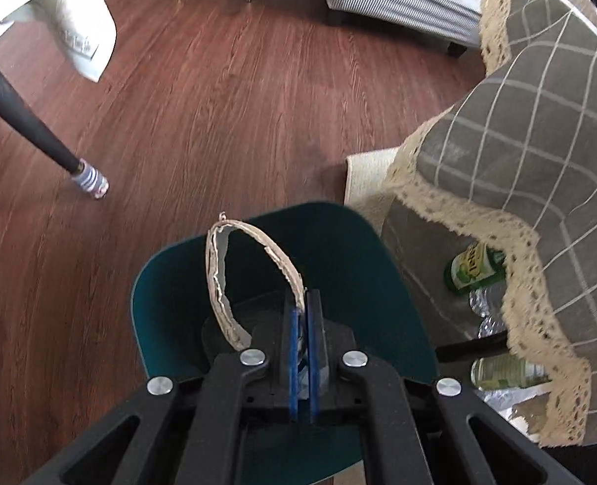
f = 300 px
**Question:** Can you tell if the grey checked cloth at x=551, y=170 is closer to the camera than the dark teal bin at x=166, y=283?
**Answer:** Yes.

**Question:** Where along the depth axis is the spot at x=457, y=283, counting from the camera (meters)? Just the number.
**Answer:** 0.412

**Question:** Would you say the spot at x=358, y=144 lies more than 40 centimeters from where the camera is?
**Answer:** Yes.

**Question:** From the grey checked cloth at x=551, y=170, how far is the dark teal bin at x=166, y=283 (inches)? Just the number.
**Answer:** 13.0

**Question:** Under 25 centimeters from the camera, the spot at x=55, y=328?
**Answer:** No.

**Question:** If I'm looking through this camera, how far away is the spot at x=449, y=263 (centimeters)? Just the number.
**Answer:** 43.8

